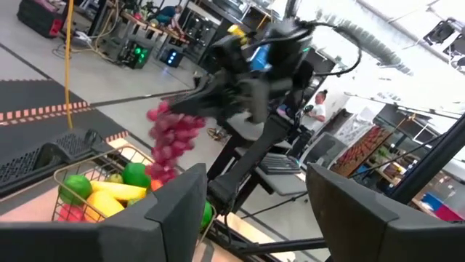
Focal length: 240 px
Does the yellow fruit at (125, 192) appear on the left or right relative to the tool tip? left
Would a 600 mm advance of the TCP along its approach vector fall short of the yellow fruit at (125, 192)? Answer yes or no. No
